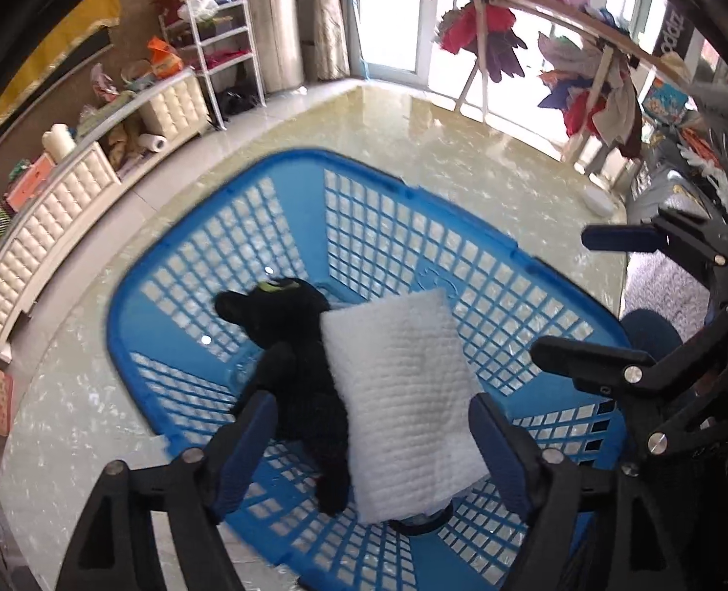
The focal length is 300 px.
- Hey, which is nearer the camera, point (114, 326) or point (574, 376)?
- Point (574, 376)
- Which is closer to the camera if you compare point (171, 165) and point (432, 438)?
- Point (432, 438)
- depth from camera for point (455, 437)
- 14.1 cm
- From where the camera is, is point (136, 188) the more distant one compared to point (498, 396)? Write 1 for yes and 0 for no.
- 1
- I need the actual distance from point (171, 165) to point (136, 188), not the on-screen one.
- 21.4 cm
